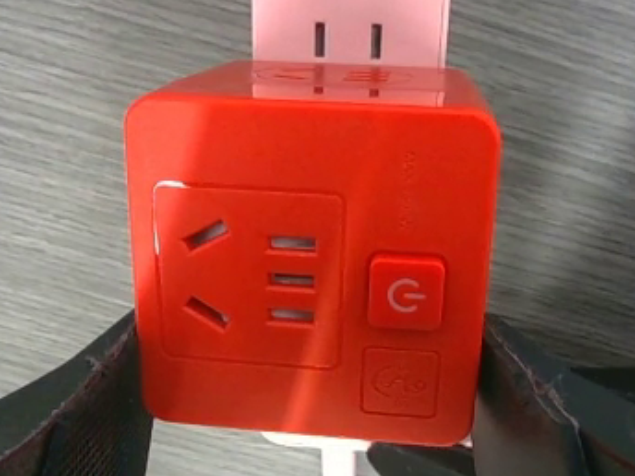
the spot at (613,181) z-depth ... 8 in
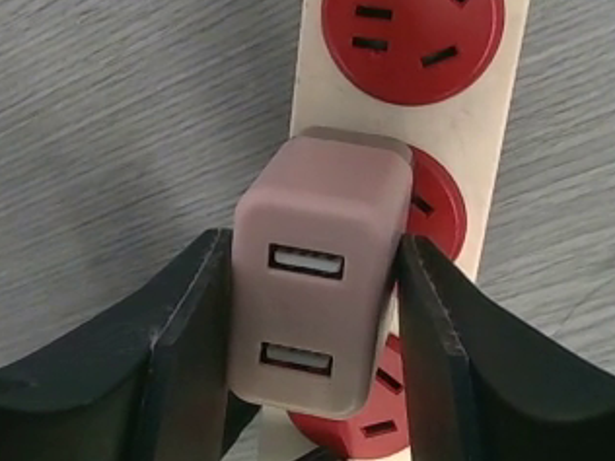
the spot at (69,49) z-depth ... 8 in
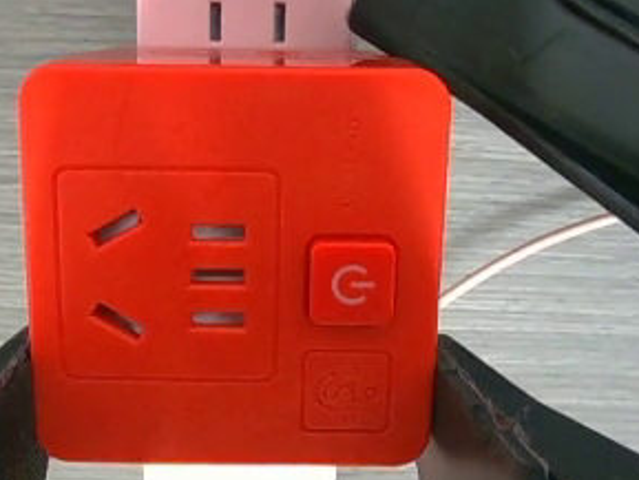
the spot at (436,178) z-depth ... 5 in
